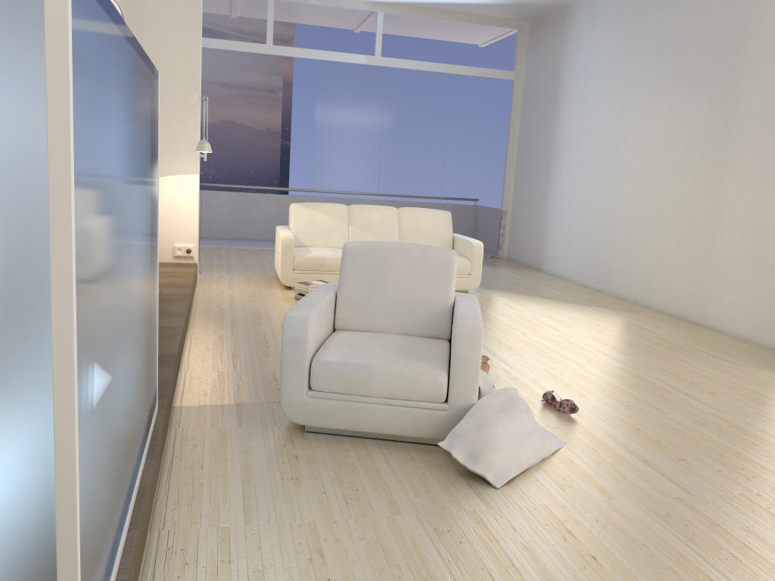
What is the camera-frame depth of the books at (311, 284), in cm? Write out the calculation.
Opposite edges: (295, 284), (328, 282)
Physical size across the line of sight ≈ 32.0 cm
Apparent size = √((328 − 295)² + (284 − 282)²) = 33 px
Focal length ≈ 670 px
Depth = focal length × physical size / apparent size = 670 × 32.0 / 33 = 649.7 cm
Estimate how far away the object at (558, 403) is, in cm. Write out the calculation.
Opposite edges: (542, 394), (577, 411)
Physical size across the line of sight ≈ 21.6 cm
Apparent size = √((577 − 542)² + (411 − 394)²) = 39 px
Depth = focal length × physical size / apparent size = 670 × 21.6 / 39 = 371.1 cm
